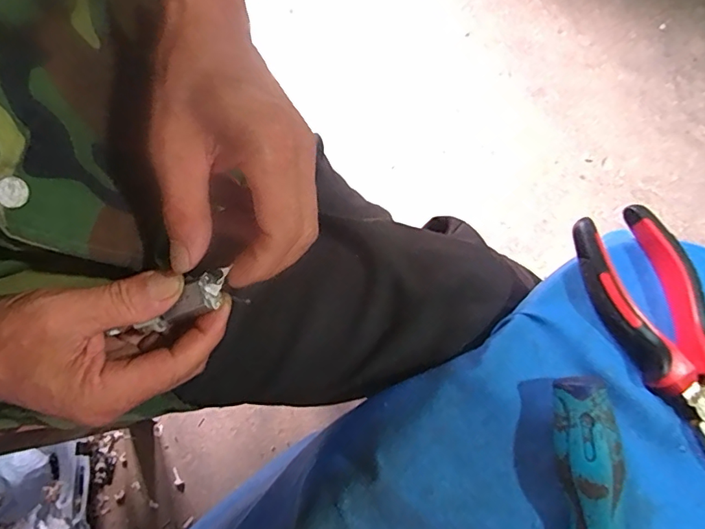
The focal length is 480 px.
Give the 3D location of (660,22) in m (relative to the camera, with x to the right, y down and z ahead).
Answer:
(0.681, -0.537, 1.118)

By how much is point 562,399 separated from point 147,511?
0.802 m

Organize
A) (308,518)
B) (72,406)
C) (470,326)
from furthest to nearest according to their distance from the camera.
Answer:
(470,326)
(308,518)
(72,406)

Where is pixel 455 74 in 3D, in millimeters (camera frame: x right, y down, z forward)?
(224, -414, 1075)

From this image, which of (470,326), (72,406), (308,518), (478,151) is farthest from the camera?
(478,151)

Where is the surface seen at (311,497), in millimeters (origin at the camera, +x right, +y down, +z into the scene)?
(-24, 131, 272)

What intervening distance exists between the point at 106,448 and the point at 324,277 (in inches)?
28.37

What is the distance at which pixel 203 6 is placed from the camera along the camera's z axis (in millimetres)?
239

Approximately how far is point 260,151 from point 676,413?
0.262 metres

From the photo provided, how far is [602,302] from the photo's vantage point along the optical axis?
286 millimetres

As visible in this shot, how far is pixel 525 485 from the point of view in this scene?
266 millimetres

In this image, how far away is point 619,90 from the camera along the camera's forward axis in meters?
1.073

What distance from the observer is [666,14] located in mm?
1129

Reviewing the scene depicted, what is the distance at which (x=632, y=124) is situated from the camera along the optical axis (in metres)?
1.056

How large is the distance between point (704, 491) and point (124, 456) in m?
0.839

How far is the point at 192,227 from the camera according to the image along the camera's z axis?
0.242 m

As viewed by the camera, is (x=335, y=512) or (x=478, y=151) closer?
(x=335, y=512)

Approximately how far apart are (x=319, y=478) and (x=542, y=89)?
103.3 cm

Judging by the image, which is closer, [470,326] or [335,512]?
[335,512]

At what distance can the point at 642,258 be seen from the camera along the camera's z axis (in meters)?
0.303

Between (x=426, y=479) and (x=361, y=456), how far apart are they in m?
0.036

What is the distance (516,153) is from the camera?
3.357 feet

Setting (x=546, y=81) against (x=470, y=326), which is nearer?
(x=470, y=326)
